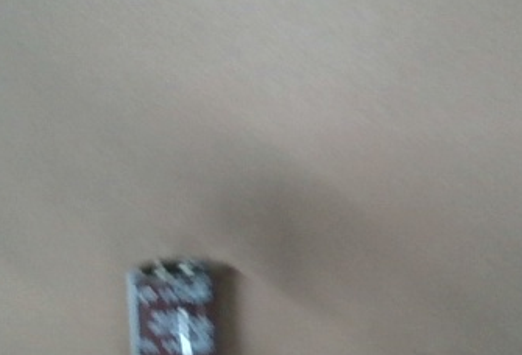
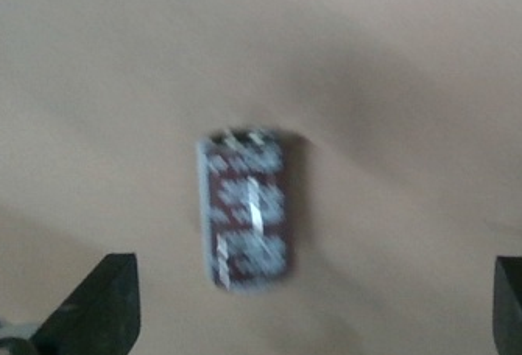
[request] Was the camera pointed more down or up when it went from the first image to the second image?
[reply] Down.
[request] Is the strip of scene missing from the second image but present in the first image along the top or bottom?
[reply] Top.
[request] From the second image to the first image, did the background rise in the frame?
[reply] No.
